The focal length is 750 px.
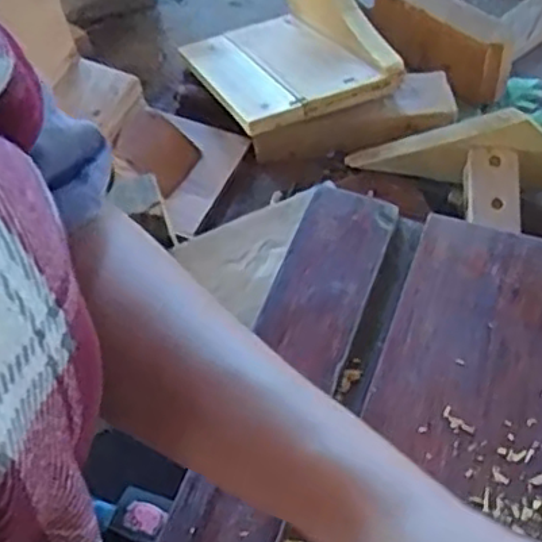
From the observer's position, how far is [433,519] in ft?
0.63

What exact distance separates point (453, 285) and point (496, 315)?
0.03m

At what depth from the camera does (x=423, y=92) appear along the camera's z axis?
703mm

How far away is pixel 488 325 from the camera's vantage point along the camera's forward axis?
41.2cm

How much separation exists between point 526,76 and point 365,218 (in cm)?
42.8

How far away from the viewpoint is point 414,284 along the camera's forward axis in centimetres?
43.9

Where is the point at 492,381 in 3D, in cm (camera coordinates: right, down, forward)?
(11.9, 5.9, 38.9)

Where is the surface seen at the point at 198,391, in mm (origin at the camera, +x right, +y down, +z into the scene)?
(-24, 41, 260)

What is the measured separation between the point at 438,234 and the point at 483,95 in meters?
0.38

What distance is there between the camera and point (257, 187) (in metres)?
0.73

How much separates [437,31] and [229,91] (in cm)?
21.2

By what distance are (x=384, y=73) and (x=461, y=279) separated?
1.009ft

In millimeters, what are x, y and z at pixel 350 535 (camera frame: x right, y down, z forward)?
(23, 76, 209)

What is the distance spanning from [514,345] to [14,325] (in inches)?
12.66

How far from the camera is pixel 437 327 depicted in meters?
0.41

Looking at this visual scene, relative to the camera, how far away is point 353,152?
69.7cm

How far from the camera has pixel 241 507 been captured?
36.7 centimetres

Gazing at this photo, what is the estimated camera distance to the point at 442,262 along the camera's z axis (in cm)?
44.6
